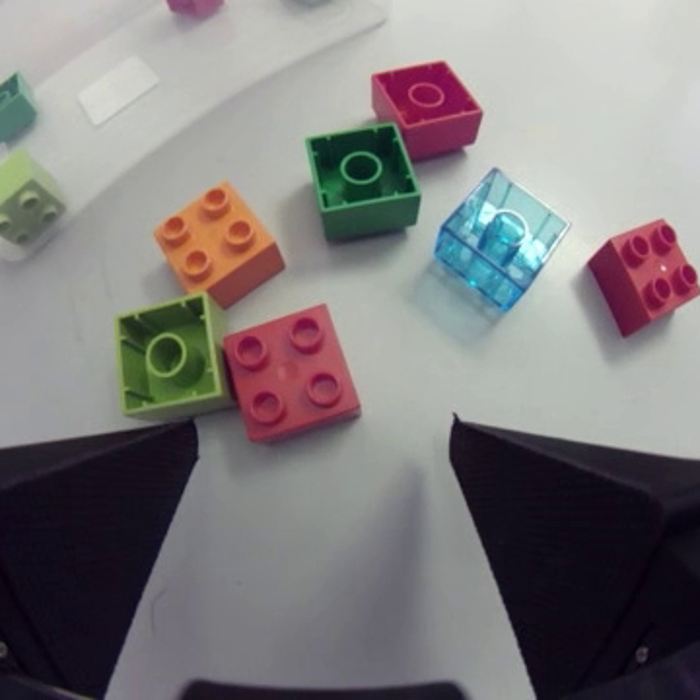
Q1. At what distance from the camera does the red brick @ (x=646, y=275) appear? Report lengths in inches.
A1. 4.6

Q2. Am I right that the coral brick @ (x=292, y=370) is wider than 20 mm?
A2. yes

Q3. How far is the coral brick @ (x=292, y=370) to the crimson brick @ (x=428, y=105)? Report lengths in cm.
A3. 10.4

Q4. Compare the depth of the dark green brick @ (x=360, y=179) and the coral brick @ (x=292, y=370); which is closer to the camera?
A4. coral brick

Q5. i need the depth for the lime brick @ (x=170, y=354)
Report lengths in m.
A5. 0.130

